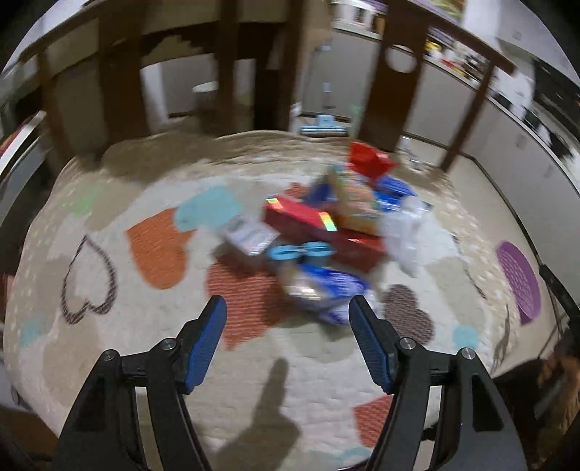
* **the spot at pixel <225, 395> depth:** 15.0 cm
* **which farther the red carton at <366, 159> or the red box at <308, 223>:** The red carton
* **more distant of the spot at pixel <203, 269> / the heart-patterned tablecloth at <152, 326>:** The spot at pixel <203, 269>
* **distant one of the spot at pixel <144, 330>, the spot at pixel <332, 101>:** The spot at pixel <332, 101>
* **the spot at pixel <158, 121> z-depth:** 120.5 cm
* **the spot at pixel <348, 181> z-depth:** 23.3 cm
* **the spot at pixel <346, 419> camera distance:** 14.9 cm
